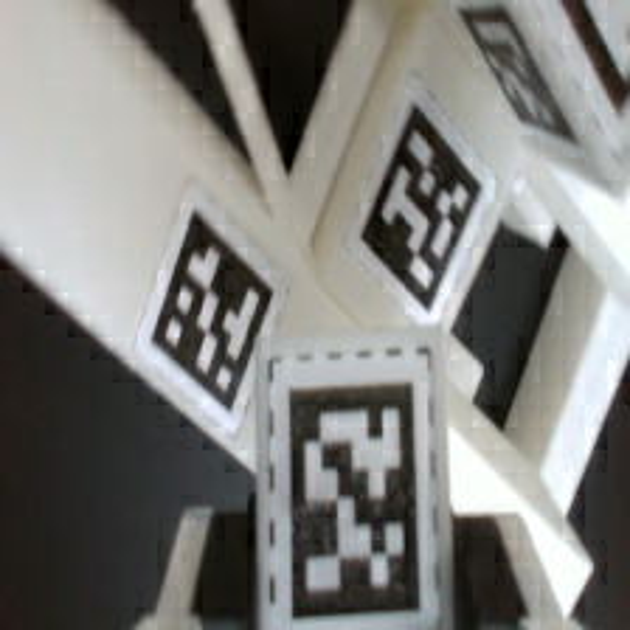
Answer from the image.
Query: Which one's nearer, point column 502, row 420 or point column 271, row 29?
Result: point column 271, row 29
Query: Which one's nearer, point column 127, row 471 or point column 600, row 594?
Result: point column 127, row 471
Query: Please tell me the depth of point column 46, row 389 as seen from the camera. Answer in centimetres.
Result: 20
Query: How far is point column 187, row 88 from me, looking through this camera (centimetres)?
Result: 18
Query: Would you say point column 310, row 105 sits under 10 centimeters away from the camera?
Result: No.
